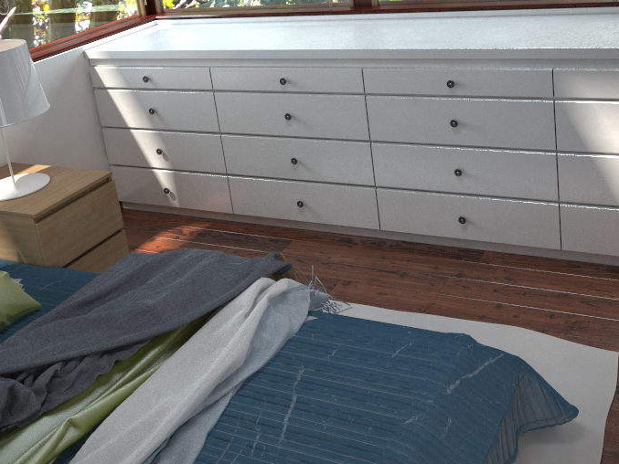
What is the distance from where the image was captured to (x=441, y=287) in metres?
3.18

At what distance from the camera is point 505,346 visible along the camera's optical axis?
2.75 meters

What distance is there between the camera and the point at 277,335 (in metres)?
2.39

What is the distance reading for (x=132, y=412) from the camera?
7.08ft

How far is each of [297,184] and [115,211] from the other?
2.68 ft

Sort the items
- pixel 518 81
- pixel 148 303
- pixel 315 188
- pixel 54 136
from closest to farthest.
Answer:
pixel 148 303 → pixel 518 81 → pixel 315 188 → pixel 54 136

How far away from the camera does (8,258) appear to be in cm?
320

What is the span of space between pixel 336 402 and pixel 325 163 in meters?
1.57

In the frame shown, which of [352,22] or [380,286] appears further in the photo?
[352,22]

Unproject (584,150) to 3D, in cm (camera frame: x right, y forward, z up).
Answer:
(103, 296, 30)

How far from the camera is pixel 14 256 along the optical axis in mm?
3178

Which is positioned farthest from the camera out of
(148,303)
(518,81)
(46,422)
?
(518,81)

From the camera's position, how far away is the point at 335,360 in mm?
2323

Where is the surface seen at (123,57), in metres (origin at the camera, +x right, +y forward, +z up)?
(-0.91, 3.83, 0.85)

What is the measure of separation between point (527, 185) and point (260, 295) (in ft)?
4.04

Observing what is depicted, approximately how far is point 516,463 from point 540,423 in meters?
0.13

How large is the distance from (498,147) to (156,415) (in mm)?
1710

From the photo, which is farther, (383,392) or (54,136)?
(54,136)

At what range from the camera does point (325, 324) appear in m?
2.49

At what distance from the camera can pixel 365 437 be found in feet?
6.64

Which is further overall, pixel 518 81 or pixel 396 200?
pixel 396 200

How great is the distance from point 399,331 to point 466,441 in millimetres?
426

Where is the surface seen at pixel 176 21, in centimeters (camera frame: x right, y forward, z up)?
(-75, 433, 116)
